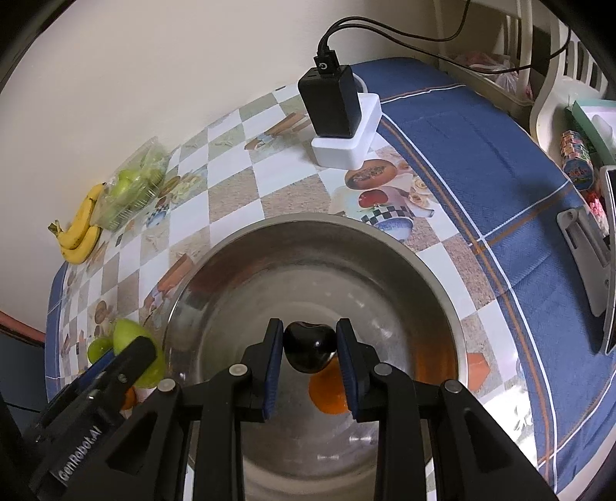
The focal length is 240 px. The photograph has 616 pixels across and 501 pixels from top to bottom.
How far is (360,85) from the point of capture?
0.883ft

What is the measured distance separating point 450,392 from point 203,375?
19.3cm

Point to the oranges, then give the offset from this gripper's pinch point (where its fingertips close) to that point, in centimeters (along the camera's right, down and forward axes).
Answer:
[327,397], offset (1.1, 4.0, -0.9)

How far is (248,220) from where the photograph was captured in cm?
23.4

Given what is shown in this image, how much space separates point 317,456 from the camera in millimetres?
132

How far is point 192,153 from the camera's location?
33.5 cm

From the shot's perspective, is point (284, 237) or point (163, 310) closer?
point (284, 237)

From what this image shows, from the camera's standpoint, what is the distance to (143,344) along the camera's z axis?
0.376 ft

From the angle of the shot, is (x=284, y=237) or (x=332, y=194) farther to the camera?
(x=332, y=194)

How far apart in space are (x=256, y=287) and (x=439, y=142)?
9.45 inches

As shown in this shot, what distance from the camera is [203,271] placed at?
18.8 centimetres

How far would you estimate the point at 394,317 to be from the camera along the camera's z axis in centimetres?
15.4

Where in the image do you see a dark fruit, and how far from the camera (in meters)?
(308, 347), 0.109 meters

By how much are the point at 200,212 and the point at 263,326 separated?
16.8cm

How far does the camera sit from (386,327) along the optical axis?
154 mm

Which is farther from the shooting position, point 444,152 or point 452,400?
point 444,152

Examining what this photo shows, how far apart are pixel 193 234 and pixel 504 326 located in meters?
0.316

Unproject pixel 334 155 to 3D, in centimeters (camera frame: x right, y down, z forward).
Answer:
(2.7, -10.6, 21.0)

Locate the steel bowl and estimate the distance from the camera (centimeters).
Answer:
(400, 296), 15.1 centimeters

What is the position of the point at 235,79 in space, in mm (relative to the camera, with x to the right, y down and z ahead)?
(-125, -324, 304)
